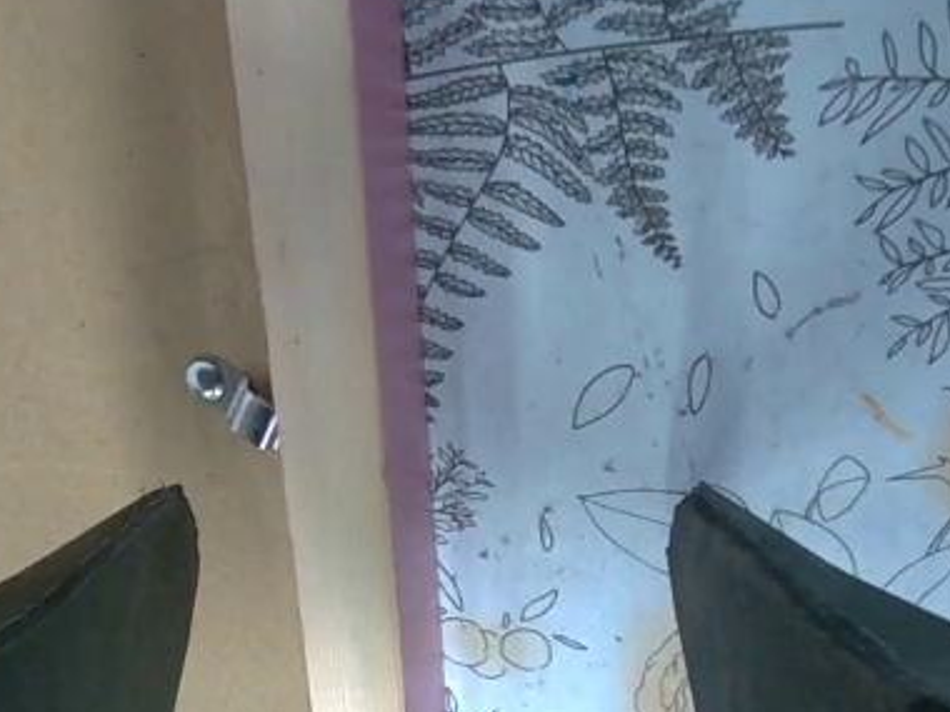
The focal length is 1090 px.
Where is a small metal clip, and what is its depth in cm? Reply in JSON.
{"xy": [233, 398], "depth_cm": 16.5}
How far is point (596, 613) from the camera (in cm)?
16.6
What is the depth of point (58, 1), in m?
0.15
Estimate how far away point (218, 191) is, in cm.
15.3
